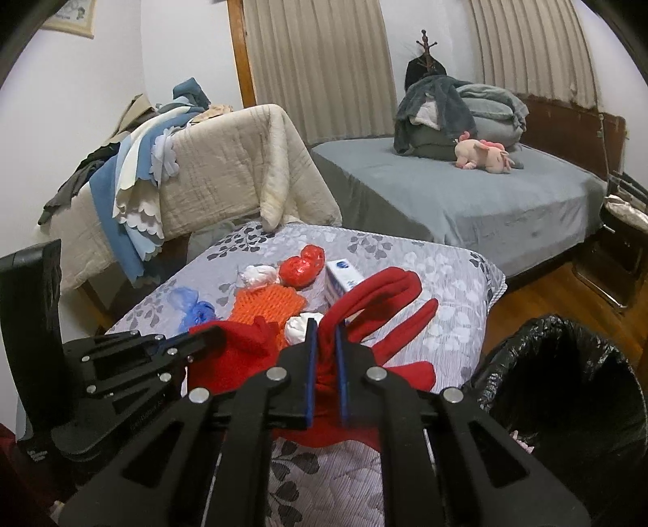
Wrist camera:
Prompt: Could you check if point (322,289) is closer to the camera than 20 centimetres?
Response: no

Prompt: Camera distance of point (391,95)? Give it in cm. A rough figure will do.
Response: It's about 217 centimetres away.

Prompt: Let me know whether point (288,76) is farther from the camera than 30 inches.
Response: yes

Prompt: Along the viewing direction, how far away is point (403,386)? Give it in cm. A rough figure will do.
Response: 7 centimetres, roughly.

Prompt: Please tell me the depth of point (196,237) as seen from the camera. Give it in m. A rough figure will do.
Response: 1.86 metres or so.

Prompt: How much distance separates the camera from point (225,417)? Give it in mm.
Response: Depth: 64 millimetres.

